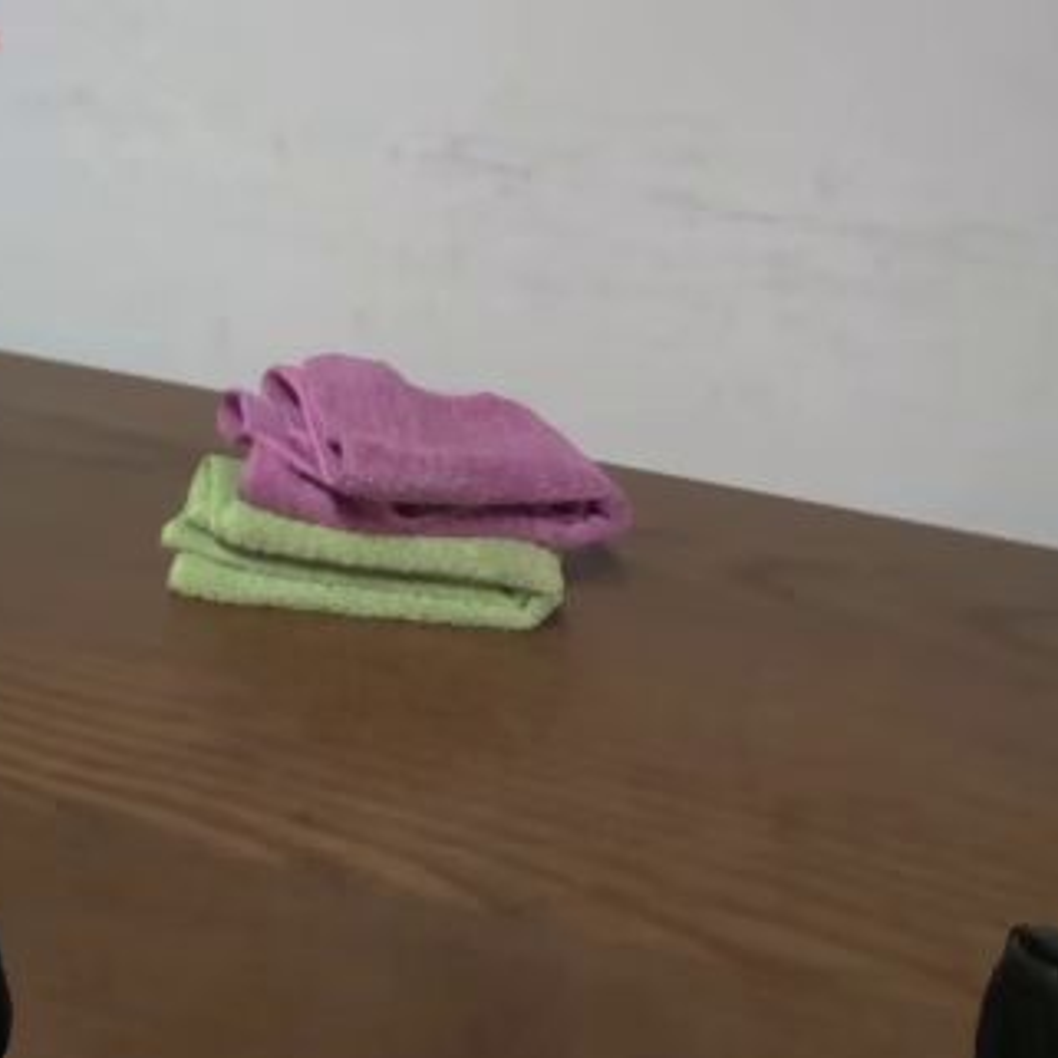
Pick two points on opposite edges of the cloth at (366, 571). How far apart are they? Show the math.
True size ~ 15.5 cm
Edges: (177, 517), (538, 622)
Size in the image = sqrt((538 - 177)**2 + (622 - 517)**2) = 376 px
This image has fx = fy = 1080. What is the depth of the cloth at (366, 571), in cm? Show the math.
Depth = focal length * true size / size in the image = 1080 * 15.5 / 376 = 44.5 cm
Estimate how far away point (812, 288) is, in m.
0.590
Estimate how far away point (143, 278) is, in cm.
65.7
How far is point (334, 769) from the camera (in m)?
0.368
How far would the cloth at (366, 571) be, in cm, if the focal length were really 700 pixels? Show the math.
Depth = focal length * true size / size in the image = 700 * 15.5 / 376 = 28.9 cm
